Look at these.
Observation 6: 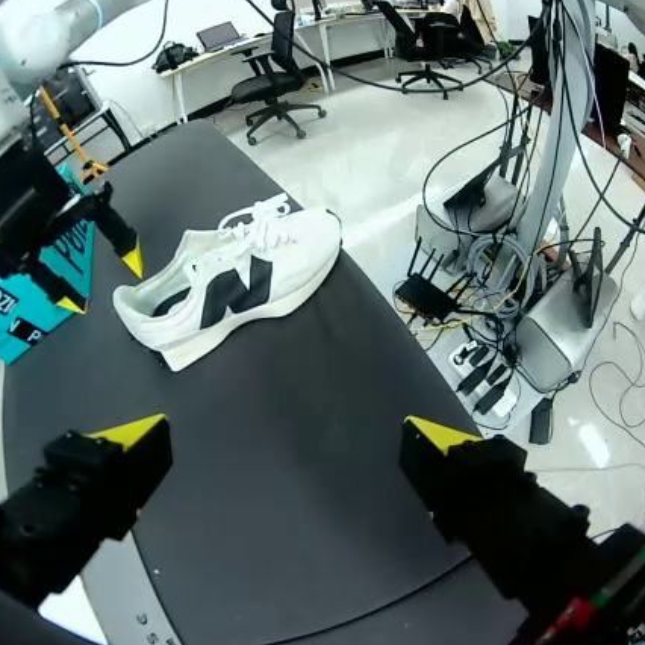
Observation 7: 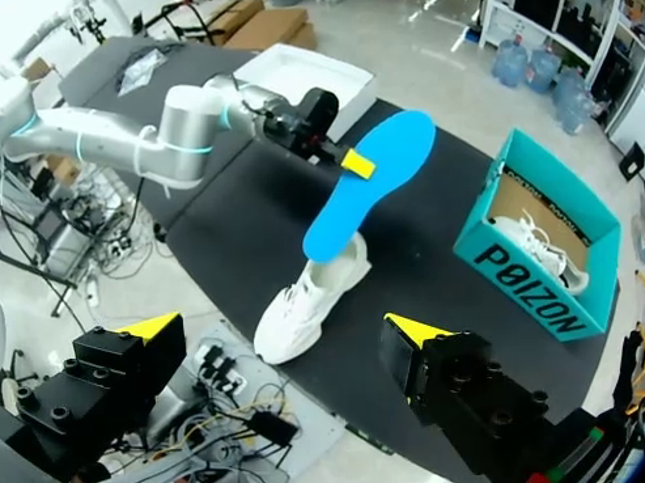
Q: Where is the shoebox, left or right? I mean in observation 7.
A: right
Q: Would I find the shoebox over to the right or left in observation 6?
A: left
